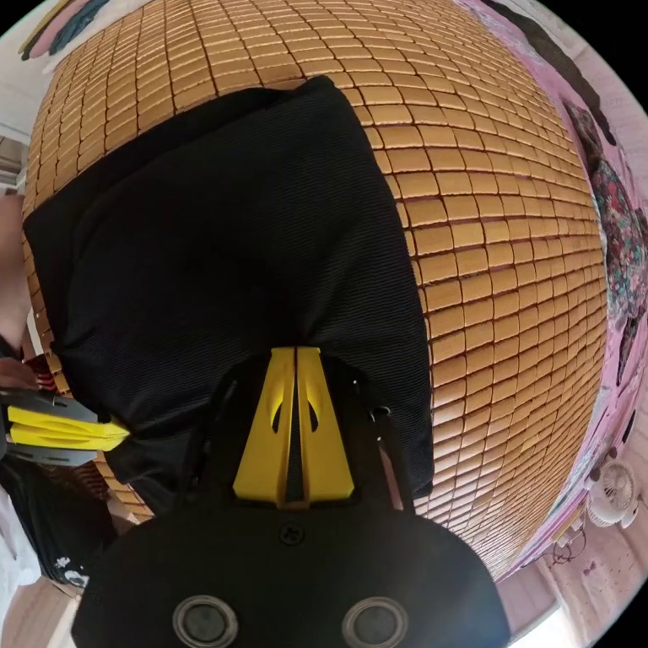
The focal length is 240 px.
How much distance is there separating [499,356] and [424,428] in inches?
3.67

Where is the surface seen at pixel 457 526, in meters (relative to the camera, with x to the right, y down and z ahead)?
(0.186, 0.252, 0.209)

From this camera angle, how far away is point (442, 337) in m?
0.167

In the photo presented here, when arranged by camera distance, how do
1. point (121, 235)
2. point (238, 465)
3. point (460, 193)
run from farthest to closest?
point (460, 193) → point (121, 235) → point (238, 465)

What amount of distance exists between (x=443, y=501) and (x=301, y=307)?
10.21 inches

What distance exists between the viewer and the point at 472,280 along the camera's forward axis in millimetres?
162

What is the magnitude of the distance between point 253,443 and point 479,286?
0.185 metres

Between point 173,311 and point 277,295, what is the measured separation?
0.227 feet

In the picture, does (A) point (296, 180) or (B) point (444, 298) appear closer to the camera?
(A) point (296, 180)

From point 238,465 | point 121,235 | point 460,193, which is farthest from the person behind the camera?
point 460,193

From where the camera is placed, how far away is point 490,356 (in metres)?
0.177

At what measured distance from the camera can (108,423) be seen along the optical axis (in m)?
0.125

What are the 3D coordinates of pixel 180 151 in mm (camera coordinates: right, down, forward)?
(-89, -117, 115)

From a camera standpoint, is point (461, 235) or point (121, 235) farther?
point (461, 235)

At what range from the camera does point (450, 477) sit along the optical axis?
0.196 metres

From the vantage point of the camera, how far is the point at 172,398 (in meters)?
0.140

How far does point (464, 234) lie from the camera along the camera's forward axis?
0.506ft

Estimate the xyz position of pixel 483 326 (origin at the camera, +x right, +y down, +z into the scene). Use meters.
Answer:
(0.130, -0.001, 0.171)

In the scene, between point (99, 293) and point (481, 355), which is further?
point (481, 355)

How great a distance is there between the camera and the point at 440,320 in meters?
0.164

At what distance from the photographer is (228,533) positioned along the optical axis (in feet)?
0.118

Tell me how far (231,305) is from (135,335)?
76mm

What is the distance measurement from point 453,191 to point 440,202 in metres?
0.017
